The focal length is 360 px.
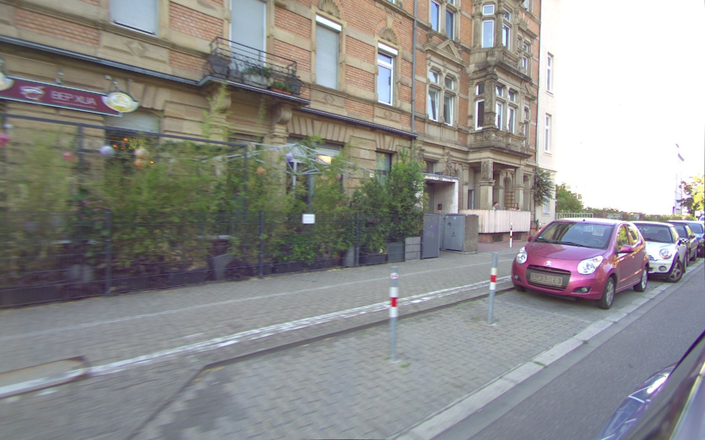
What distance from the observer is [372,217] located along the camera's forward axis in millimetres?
9368

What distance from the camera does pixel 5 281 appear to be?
5079 millimetres

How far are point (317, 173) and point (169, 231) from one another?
3.56 meters

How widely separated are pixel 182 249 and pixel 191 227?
0.41 m

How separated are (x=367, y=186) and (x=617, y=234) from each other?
531 centimetres

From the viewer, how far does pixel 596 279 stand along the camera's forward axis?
19.3 ft

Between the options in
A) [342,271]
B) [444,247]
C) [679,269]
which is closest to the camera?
[342,271]

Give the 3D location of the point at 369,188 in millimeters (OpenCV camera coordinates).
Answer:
(550, -681, 9418)

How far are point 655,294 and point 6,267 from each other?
11009 mm

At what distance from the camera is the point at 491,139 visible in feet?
54.2

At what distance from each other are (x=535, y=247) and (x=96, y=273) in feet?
24.4

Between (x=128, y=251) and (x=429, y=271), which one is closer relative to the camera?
(x=128, y=251)

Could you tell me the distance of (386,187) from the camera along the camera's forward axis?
9.30 metres

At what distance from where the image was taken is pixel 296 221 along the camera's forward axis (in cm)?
838

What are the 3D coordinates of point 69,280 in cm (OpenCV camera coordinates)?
(-402, 90, 528)

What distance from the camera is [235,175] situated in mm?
7061

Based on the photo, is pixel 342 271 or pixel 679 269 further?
pixel 679 269

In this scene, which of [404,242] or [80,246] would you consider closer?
[80,246]

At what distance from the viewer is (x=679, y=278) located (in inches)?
348

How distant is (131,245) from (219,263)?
146 centimetres

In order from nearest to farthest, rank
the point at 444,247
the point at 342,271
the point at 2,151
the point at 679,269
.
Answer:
the point at 2,151 → the point at 342,271 → the point at 679,269 → the point at 444,247

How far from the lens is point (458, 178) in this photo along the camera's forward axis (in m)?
16.1

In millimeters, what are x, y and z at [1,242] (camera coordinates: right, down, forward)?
(-4625, 347, 4866)
